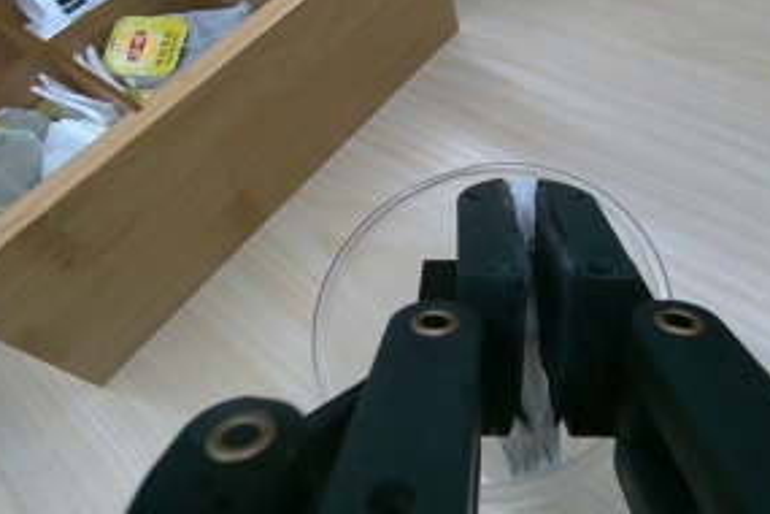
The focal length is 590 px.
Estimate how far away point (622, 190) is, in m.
0.235
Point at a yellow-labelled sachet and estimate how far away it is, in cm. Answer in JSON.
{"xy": [147, 44], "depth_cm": 24.1}
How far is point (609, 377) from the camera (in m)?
0.081
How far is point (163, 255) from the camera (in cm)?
21.9
